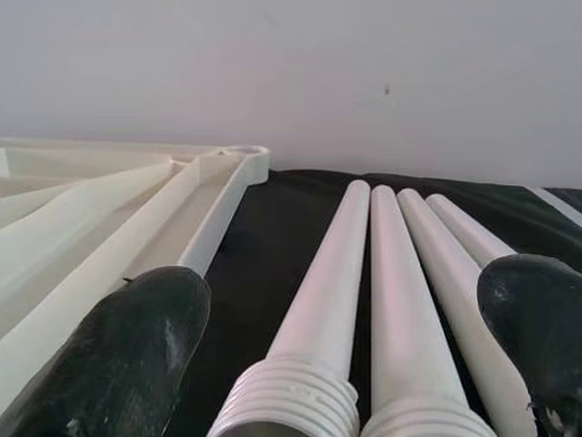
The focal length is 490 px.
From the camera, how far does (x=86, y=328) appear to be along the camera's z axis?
0.07 metres

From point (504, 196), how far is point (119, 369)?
593mm

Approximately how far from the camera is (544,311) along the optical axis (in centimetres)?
7.8

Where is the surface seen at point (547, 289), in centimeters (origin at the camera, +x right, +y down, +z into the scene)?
(4.4, 1.2, 8.0)

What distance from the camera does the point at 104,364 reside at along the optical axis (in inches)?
2.53

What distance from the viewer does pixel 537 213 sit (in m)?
0.54

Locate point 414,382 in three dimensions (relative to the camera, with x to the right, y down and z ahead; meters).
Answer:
(0.042, 0.055, 0.158)

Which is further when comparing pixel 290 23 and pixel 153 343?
pixel 290 23

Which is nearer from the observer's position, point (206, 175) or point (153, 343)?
point (153, 343)

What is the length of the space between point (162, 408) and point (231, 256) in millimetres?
340

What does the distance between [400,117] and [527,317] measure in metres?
0.58

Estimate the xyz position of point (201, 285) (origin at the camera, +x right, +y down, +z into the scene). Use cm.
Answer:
(-1.8, 1.4, 10.1)

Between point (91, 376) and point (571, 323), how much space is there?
0.07 metres

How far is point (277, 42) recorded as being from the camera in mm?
617

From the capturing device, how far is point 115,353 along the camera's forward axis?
66 mm

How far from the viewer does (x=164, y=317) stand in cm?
7.9

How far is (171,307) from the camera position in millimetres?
83

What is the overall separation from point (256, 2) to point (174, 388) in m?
0.60

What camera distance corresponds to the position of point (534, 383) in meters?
0.08
